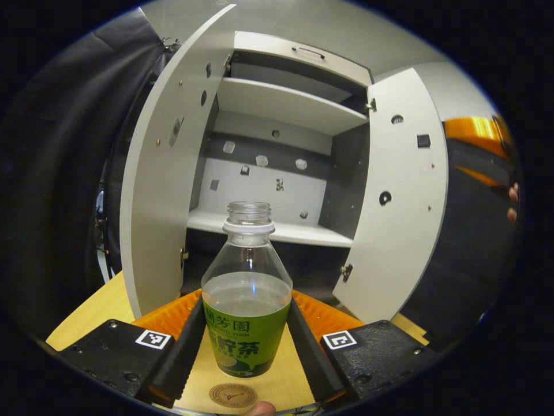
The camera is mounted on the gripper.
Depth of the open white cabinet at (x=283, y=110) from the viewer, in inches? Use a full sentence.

Looking through the camera, the open white cabinet at (x=283, y=110) is about 22.0 inches away.

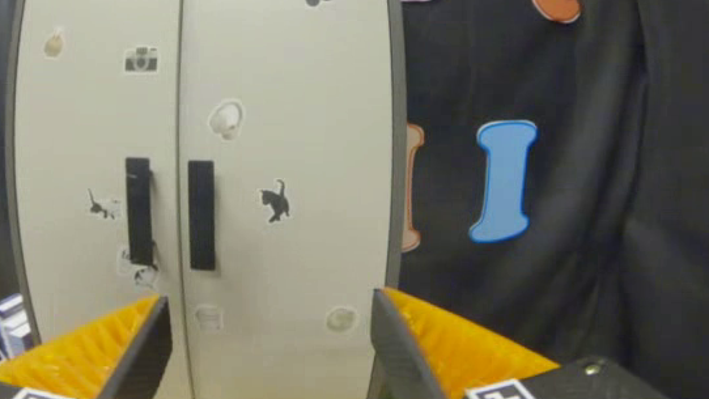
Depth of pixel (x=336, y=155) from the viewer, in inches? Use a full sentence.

Looking through the camera, pixel (x=336, y=155) is about 19.5 inches away.

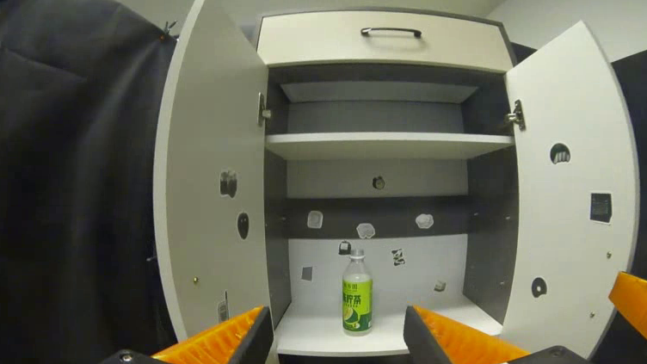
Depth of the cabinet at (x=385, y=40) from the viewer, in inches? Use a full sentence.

Looking through the camera, the cabinet at (x=385, y=40) is about 17.4 inches away.

